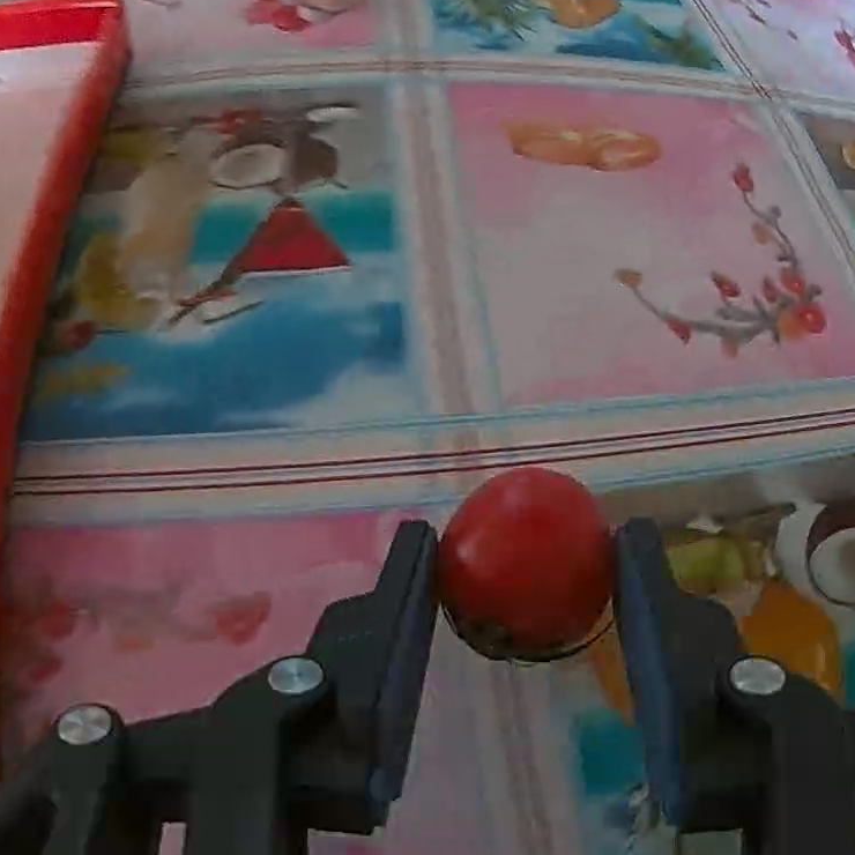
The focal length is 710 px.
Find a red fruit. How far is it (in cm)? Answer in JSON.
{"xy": [523, 575], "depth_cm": 10.5}
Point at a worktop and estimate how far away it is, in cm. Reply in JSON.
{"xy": [648, 208], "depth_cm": 21.8}
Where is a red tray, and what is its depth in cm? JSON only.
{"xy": [57, 208], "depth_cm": 15.1}
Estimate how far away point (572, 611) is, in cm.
10.5
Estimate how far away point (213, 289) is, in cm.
17.3
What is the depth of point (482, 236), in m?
0.198
